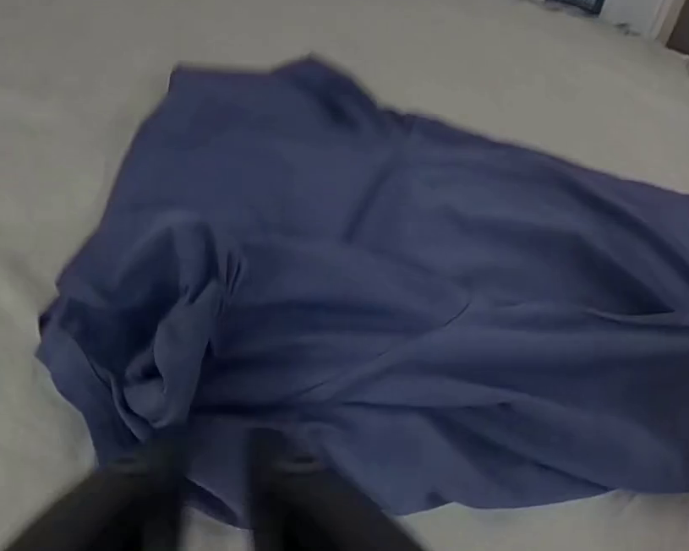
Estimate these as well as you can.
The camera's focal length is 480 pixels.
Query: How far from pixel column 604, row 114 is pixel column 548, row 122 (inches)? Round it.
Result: 5
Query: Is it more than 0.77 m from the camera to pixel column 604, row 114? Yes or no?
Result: no
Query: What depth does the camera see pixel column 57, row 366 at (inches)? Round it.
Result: 7
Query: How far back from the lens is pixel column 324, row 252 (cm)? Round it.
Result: 24
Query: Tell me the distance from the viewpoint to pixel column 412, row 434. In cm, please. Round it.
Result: 21
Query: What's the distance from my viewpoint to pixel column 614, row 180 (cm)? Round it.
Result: 43
